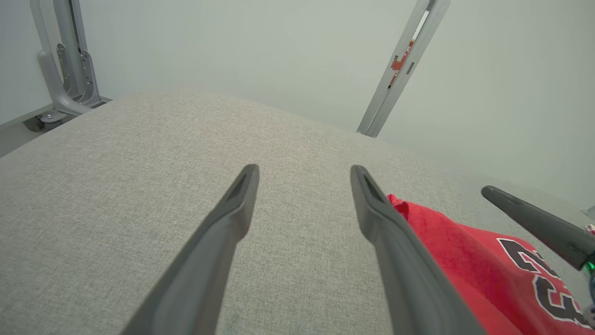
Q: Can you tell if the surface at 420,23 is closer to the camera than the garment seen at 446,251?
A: nope
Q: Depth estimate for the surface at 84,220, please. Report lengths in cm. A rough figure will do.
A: 19 cm or so.
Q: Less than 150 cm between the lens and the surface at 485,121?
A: yep
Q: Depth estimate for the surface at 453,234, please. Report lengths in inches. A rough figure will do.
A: Roughly 8 in from the viewpoint.
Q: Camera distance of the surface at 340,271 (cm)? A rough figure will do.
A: The camera is 21 cm from the surface at 340,271.
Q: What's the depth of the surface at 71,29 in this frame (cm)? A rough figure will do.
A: Maybe 69 cm.
